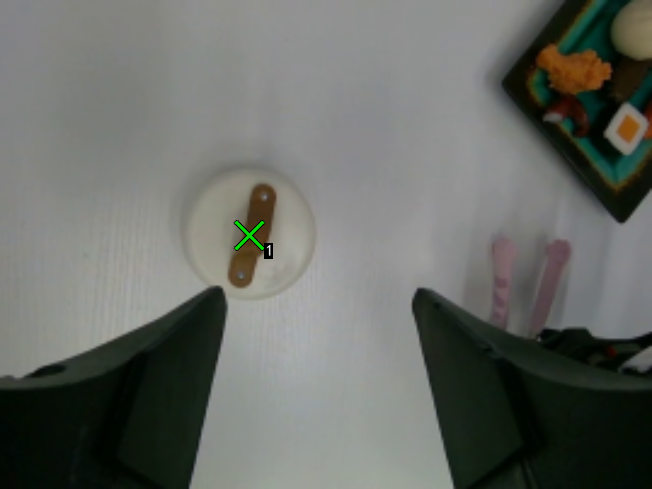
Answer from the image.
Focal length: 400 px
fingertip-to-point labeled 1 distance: 16 cm
